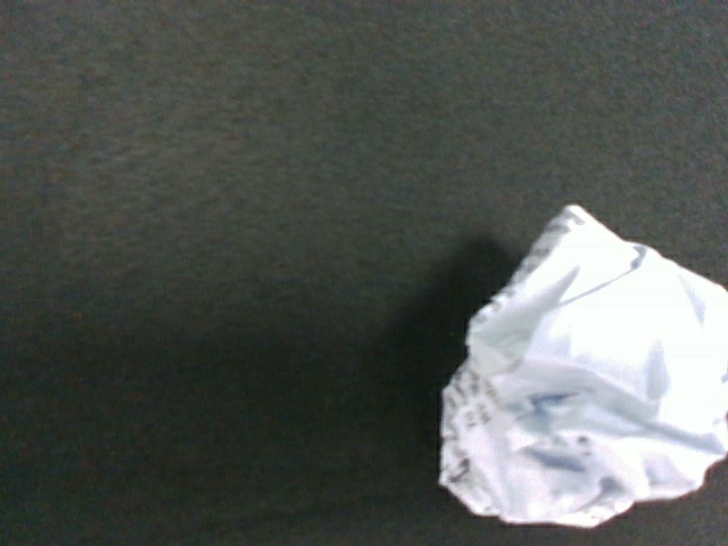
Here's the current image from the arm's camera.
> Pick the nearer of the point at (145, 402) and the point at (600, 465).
the point at (600, 465)
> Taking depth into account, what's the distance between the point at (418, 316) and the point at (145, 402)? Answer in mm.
67 mm
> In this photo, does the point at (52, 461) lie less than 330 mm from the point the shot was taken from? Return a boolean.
true
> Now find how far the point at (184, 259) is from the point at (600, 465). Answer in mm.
101 mm
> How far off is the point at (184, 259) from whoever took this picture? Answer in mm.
163 mm
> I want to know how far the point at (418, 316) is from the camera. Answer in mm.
163 mm
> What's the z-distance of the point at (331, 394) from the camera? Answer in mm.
163 mm
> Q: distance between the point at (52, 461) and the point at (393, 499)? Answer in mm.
80 mm
